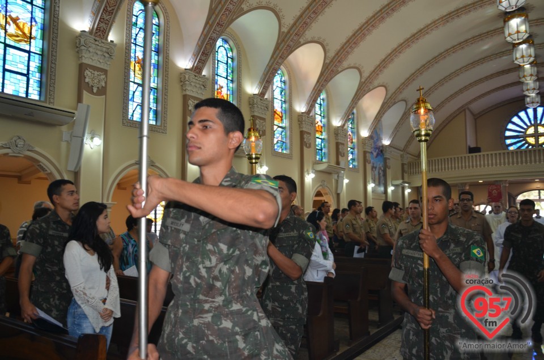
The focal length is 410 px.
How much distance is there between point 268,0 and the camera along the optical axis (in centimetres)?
995

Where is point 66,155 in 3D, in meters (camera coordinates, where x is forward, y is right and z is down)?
(7.45, -3.75, -0.44)

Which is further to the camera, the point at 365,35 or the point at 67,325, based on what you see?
the point at 365,35

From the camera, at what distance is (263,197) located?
1.19m

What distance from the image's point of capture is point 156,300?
1.44 m

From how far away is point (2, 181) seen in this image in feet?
34.9

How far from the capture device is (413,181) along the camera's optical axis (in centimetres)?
1978

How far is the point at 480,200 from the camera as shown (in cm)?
2005

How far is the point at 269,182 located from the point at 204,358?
57 centimetres

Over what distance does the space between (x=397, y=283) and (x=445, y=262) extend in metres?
0.41

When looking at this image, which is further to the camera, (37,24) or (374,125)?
(374,125)

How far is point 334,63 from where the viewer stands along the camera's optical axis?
12625 millimetres

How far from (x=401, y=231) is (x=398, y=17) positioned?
969 cm

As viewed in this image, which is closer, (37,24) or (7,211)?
(37,24)

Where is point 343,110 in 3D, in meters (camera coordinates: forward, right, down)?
(14.71, 2.56, -2.51)

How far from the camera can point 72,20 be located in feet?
24.6

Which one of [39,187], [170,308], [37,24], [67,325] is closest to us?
[170,308]

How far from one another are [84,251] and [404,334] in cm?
203

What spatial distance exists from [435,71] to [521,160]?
520 centimetres

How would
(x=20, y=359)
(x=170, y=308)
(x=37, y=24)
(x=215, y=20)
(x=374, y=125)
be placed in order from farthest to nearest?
(x=374, y=125) → (x=215, y=20) → (x=37, y=24) → (x=20, y=359) → (x=170, y=308)

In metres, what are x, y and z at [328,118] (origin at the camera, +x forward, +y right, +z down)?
(14.52, 2.00, -2.17)

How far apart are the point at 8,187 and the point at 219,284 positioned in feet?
38.1

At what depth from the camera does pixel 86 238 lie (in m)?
2.64
